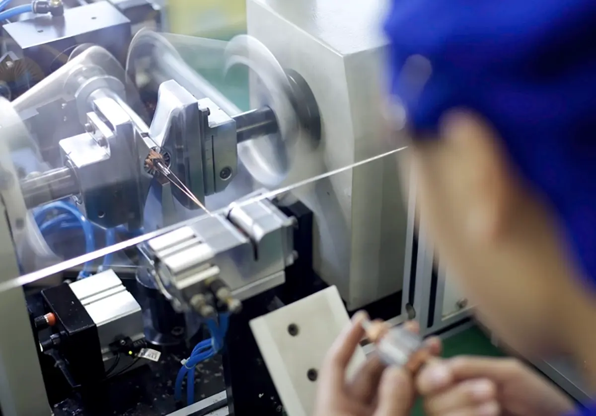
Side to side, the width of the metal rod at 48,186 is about 3 centimetres.
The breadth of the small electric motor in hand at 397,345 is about 3 centimetres.
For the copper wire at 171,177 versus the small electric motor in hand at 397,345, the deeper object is the copper wire.
